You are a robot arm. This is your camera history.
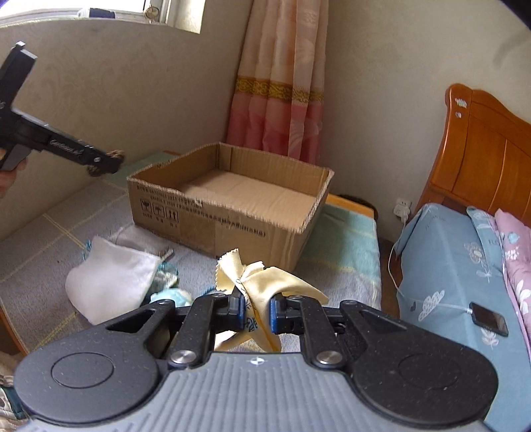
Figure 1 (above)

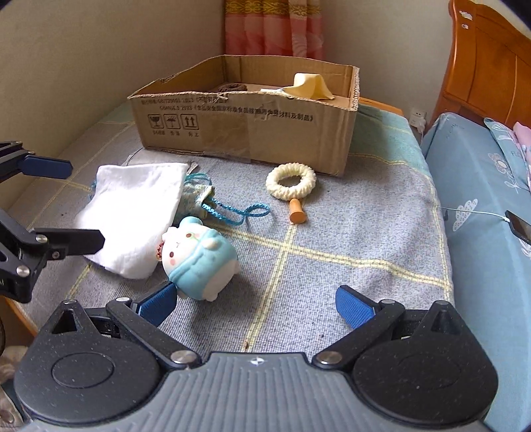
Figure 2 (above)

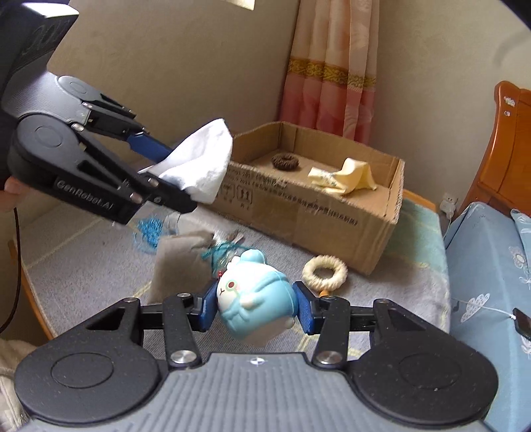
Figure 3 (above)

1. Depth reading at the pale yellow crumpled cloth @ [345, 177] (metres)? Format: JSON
{"value_m": 0.357}
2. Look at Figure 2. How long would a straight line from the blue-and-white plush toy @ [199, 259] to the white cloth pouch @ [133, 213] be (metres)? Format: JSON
{"value_m": 0.085}
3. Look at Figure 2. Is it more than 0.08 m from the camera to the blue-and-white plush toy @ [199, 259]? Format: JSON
{"value": true}
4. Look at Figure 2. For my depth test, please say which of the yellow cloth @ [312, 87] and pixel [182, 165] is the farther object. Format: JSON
{"value": "yellow cloth @ [312, 87]"}
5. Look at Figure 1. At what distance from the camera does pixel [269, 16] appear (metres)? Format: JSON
{"value_m": 0.674}
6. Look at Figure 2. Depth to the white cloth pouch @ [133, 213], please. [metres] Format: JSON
{"value_m": 0.182}
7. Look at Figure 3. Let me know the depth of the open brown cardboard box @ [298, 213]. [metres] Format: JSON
{"value_m": 0.258}
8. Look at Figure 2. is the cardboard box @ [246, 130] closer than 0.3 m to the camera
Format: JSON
{"value": true}
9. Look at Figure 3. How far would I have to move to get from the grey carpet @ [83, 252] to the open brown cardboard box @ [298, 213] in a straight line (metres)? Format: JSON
{"value_m": 0.262}
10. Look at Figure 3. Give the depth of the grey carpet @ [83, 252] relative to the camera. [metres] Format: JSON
{"value_m": 0.248}
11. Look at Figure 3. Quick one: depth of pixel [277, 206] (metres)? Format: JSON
{"value_m": 0.269}
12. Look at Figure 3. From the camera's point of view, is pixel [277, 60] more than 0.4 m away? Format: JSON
{"value": true}
